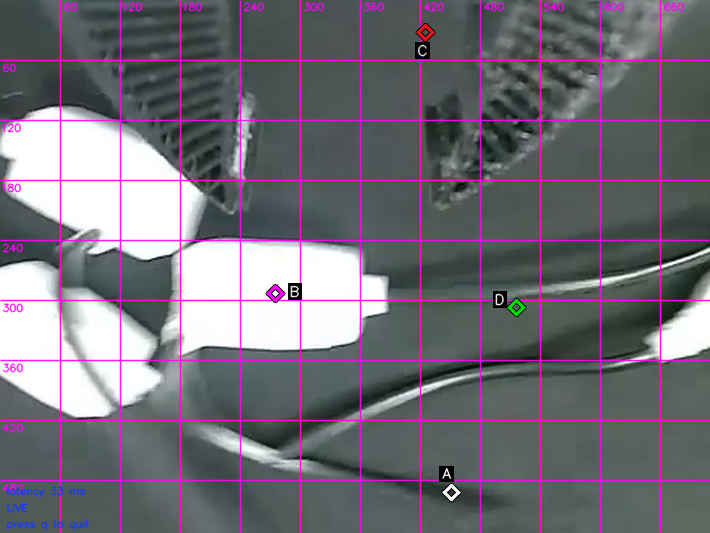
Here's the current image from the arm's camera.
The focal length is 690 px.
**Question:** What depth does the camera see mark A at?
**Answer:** approximately 220 mm

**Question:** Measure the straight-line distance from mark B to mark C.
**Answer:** approximately 86 mm

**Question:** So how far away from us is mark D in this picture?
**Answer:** approximately 209 mm

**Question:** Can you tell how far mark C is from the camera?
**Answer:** approximately 199 mm

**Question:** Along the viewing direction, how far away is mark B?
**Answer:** approximately 194 mm

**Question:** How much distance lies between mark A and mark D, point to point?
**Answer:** approximately 63 mm

